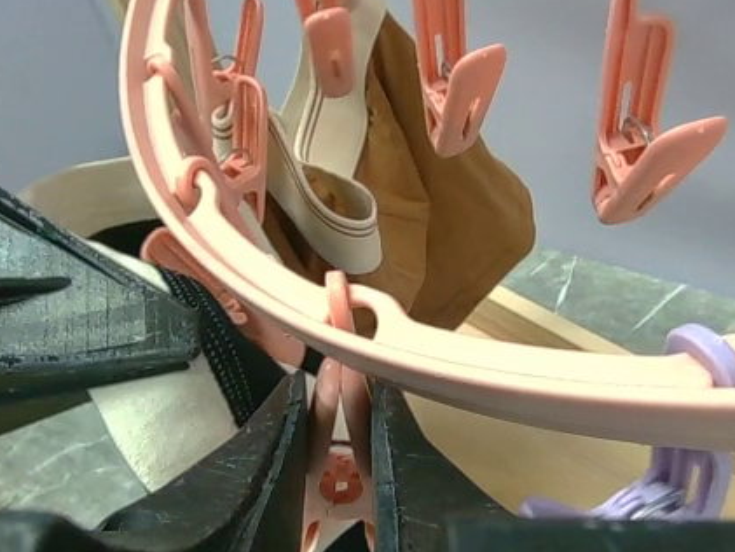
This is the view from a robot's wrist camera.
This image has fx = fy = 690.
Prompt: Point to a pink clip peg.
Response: (337, 481)

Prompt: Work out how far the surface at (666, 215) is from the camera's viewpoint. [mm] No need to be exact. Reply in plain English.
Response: It's roughly 547 mm from the lens.

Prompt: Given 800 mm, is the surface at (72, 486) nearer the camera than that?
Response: Yes.

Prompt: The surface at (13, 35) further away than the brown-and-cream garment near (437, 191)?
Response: Yes.

